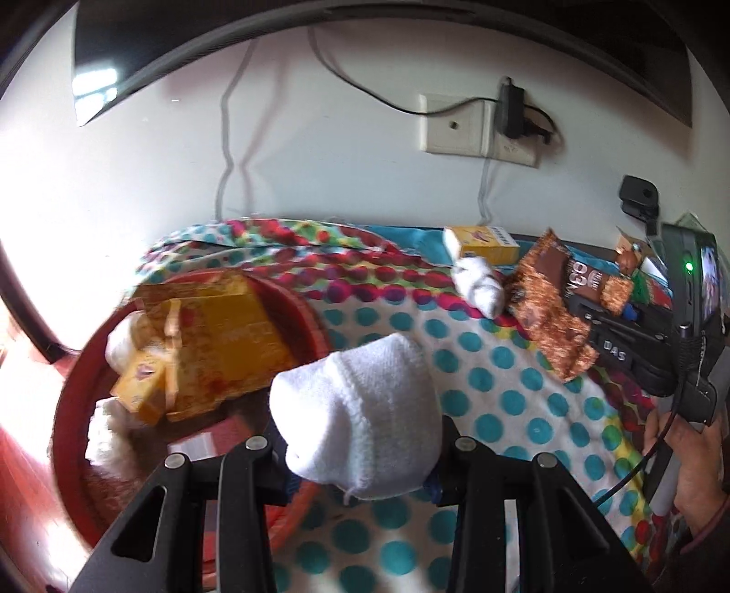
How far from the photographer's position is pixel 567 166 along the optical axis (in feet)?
0.976

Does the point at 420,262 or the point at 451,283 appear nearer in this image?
the point at 451,283

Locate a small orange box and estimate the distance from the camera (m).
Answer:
(141, 387), 0.185 m

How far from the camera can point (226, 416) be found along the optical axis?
202 mm

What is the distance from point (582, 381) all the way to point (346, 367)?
0.824 feet

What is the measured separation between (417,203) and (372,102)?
0.164 meters

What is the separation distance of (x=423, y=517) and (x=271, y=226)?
0.377 meters

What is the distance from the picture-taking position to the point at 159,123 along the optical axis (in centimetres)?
28.9

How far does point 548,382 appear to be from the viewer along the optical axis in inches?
8.04

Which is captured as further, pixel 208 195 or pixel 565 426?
pixel 208 195

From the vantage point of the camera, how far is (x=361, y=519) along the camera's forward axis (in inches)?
5.68

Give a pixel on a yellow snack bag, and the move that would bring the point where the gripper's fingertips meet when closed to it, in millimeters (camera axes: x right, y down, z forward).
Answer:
[219,333], offset (-117, -20, 82)

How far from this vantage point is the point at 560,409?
184mm

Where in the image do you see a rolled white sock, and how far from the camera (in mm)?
(360,415), 64 mm

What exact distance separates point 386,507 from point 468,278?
0.209 meters

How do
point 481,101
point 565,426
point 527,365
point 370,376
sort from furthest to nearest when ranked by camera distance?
point 481,101, point 527,365, point 565,426, point 370,376

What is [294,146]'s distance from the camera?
33.7 cm

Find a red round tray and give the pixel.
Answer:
(68, 410)

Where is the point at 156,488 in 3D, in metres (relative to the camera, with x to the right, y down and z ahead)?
(-0.055, 0.047, 0.049)

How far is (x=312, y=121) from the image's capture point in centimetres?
31.0

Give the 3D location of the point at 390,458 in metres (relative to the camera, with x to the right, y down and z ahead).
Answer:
(0.008, 0.036, 0.065)
